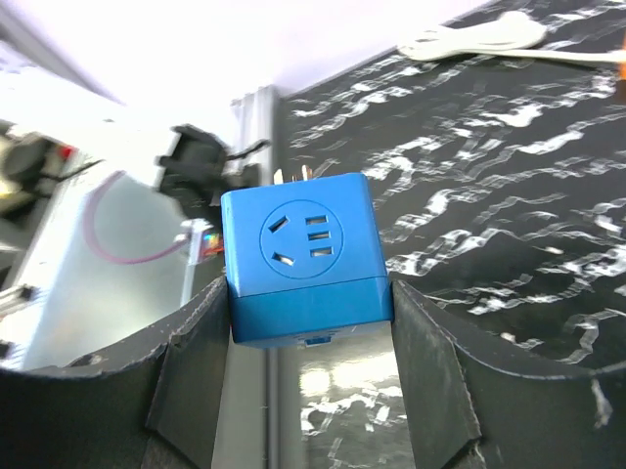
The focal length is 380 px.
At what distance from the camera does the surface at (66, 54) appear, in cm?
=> 64.7
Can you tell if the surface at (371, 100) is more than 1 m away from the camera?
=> No.
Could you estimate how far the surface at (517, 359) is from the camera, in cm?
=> 7.2
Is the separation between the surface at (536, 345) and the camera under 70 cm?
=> Yes.
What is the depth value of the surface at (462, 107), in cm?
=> 47.5
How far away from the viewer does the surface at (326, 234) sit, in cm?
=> 14.5
